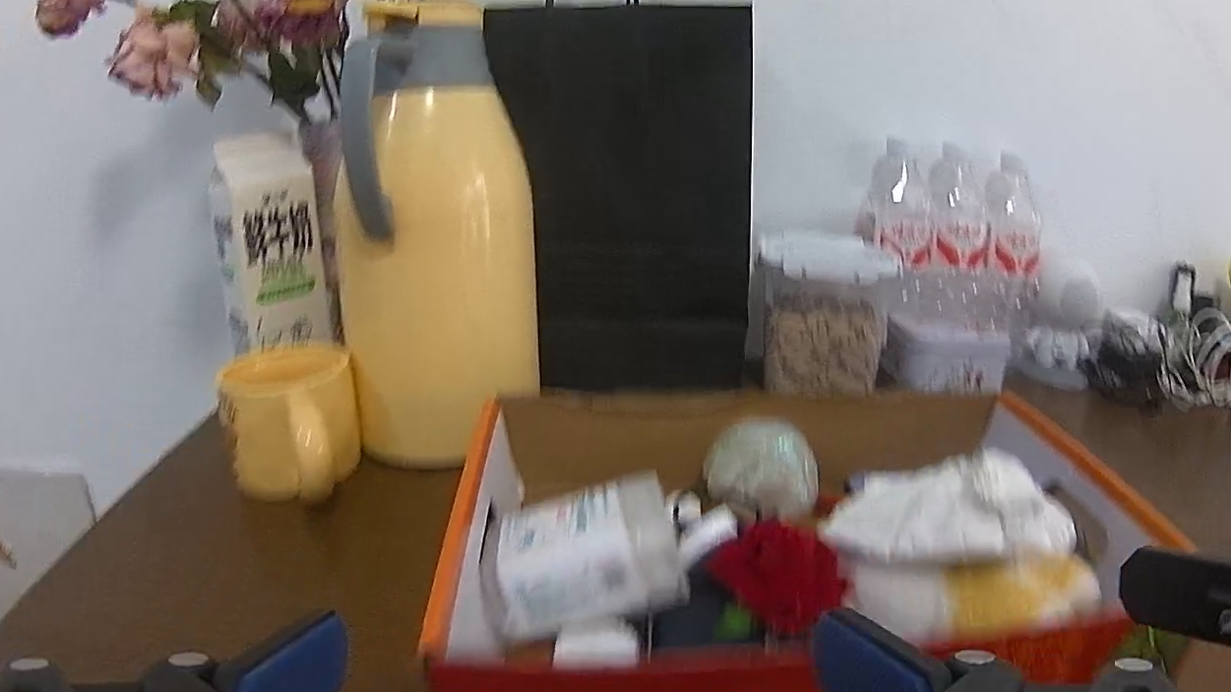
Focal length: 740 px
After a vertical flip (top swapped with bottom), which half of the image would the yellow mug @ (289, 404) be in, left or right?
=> left
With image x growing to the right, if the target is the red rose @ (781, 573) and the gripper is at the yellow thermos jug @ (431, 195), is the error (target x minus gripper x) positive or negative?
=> positive
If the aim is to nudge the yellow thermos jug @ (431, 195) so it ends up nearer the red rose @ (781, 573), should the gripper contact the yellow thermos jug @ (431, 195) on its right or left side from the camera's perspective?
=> left
